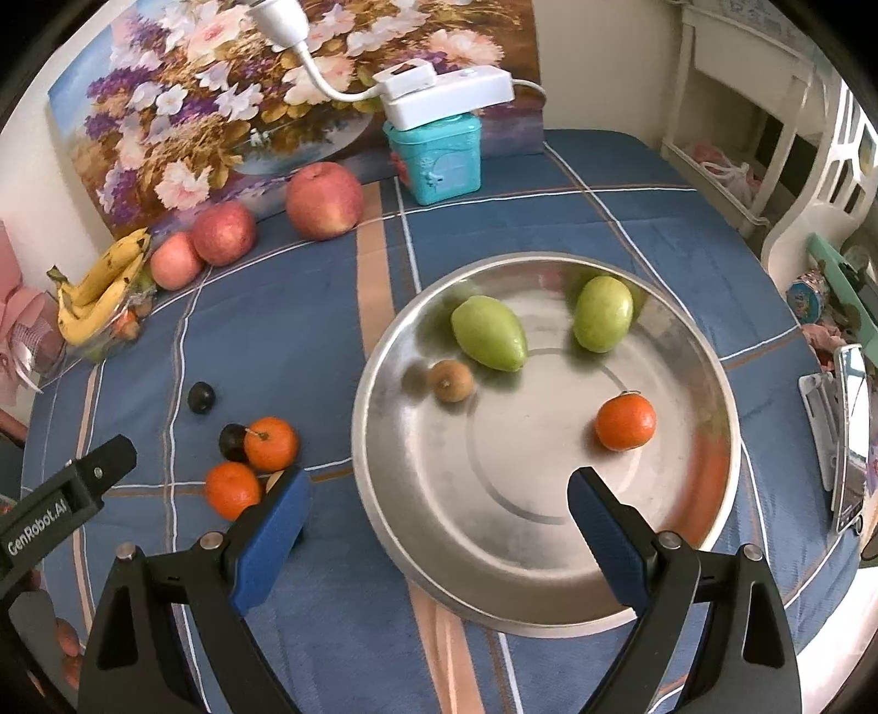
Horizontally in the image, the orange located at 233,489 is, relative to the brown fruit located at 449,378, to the left.
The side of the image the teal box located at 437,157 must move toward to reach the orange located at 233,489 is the left.
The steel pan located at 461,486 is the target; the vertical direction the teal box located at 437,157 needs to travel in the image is down.
